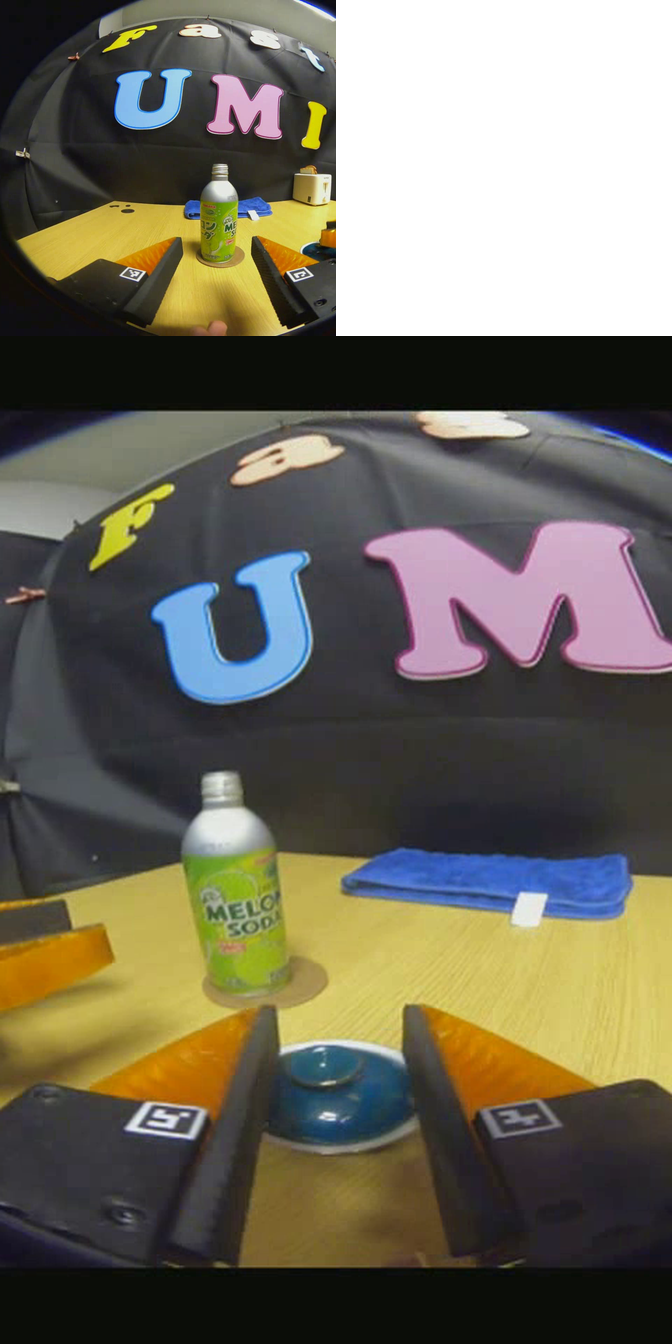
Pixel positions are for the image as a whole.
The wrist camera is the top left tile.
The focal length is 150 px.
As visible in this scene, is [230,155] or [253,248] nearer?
[253,248]

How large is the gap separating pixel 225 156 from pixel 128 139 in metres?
0.407

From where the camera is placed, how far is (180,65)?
526mm

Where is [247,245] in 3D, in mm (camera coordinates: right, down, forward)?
(148, 188, 243)

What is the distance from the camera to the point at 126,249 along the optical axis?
260mm

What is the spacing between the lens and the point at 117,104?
564mm

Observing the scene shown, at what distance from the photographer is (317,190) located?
434 mm

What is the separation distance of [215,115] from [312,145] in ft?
1.939

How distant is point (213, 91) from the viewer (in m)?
0.539

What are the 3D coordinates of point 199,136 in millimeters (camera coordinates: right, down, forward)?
(117, -139, 575)

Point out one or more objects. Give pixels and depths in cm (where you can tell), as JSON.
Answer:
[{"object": "coaster", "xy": [239, 256], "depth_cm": 20.6}, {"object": "water bottle", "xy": [219, 217]}, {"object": "counter", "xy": [106, 233], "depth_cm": 32.9}]

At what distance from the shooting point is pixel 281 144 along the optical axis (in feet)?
1.825

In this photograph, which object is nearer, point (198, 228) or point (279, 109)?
point (198, 228)

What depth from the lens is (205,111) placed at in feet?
1.821

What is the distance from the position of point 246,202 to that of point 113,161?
576 millimetres

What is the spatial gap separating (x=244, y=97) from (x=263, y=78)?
0.639 feet

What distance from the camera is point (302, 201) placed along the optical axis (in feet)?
1.717

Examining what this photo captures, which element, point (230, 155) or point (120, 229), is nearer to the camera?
point (120, 229)
